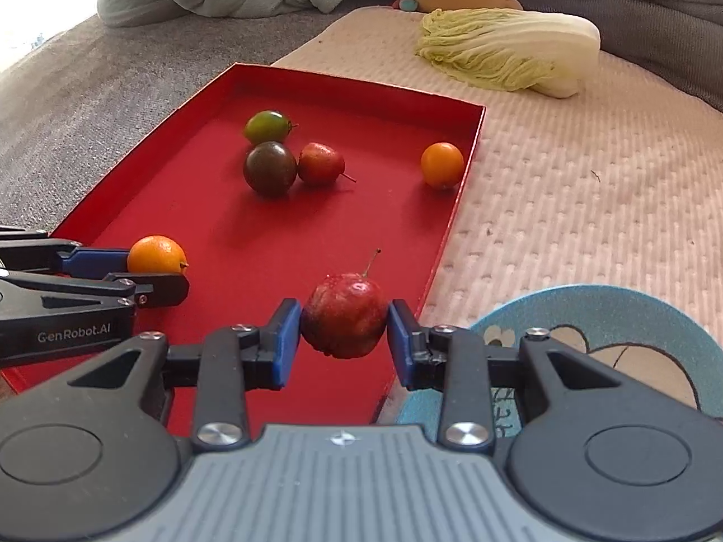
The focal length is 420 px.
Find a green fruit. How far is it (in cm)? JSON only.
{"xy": [271, 167], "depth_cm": 28.1}
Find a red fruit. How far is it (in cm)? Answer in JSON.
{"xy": [321, 164], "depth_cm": 28.8}
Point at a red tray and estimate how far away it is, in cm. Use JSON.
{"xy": [253, 250], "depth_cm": 26.7}
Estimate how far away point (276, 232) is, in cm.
27.7
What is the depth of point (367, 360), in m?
0.211
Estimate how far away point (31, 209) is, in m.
0.318
